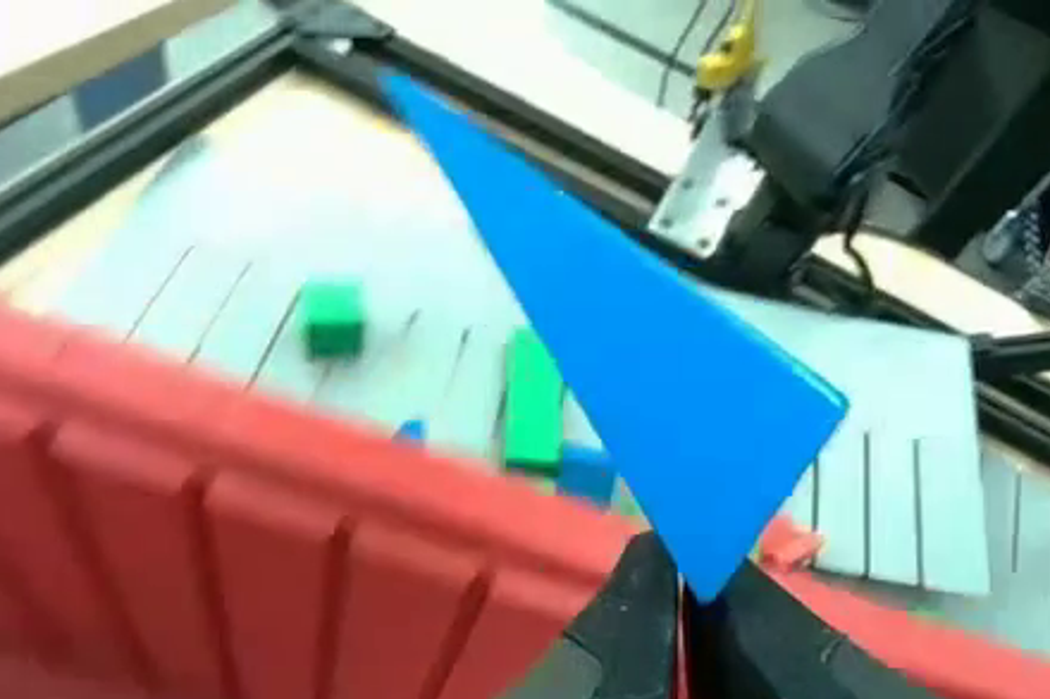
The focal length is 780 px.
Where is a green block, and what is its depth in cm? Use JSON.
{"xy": [332, 318], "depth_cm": 40.2}
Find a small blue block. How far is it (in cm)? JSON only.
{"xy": [588, 473], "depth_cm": 41.3}
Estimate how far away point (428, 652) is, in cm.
20.3
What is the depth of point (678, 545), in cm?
8.1
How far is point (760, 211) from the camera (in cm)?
52.0
